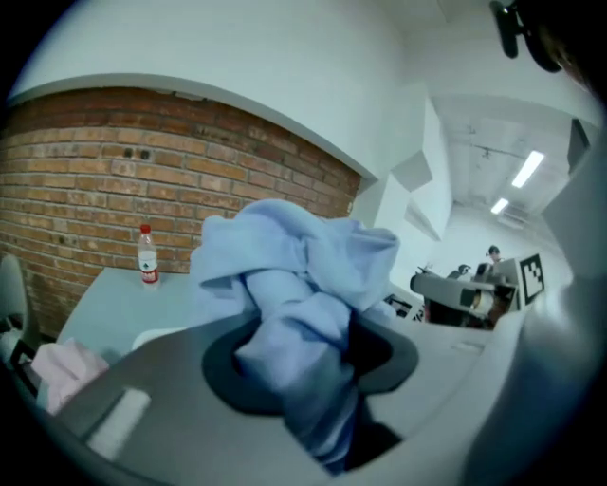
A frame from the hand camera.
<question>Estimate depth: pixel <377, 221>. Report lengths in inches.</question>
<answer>Its depth is about 31.9 in.</answer>
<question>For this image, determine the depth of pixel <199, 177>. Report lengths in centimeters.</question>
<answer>Approximately 43.0 cm.</answer>
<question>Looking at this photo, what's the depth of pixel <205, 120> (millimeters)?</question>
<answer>About 361 mm from the camera.</answer>
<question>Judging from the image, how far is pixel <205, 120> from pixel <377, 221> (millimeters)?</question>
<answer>Looks like 965 mm.</answer>
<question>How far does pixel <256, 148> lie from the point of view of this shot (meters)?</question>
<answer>Close to 0.502 m.</answer>
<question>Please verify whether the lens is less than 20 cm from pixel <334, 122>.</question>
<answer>No.</answer>
